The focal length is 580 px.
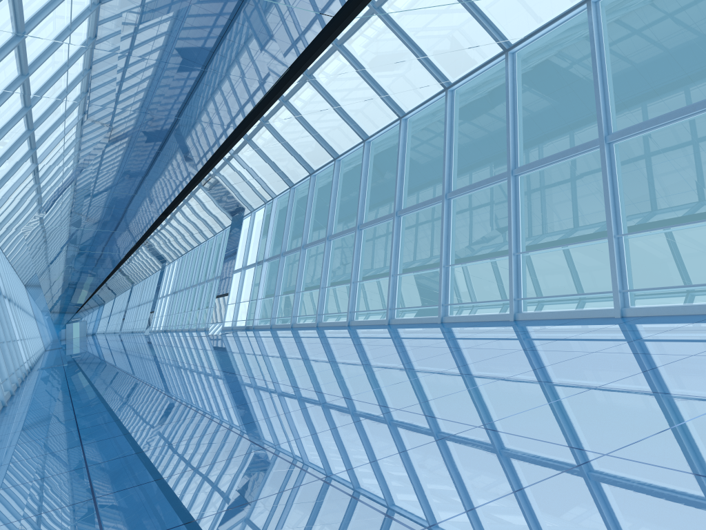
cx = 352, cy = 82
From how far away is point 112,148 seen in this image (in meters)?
10.6

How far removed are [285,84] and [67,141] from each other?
4603 millimetres

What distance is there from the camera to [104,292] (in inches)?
2081

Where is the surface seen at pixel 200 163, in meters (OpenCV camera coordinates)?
(-2.98, 1.57, 11.40)

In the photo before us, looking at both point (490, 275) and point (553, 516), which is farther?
point (490, 275)

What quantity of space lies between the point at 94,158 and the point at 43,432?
19.5 ft

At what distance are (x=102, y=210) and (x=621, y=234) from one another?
13252 mm

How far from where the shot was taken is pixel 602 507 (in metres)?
2.12

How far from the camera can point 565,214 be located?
156ft

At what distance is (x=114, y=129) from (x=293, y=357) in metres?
4.63

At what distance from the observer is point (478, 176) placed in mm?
45152

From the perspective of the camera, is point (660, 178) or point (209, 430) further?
point (660, 178)

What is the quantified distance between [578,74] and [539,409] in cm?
5394

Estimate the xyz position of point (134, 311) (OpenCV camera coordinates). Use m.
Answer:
(-19.94, 20.88, 53.34)

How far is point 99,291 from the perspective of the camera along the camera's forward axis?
4702 cm

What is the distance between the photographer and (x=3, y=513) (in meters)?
3.34

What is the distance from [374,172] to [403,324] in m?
29.3

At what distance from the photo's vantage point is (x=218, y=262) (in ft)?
93.3

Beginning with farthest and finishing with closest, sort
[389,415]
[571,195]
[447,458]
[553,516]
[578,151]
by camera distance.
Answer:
[571,195] → [578,151] → [389,415] → [447,458] → [553,516]

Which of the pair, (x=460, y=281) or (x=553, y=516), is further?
(x=460, y=281)

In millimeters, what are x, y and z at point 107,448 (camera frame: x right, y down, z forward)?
(-1930, 2880, 4597)

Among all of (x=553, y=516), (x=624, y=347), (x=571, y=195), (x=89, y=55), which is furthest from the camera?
(x=571, y=195)

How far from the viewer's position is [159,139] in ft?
33.1
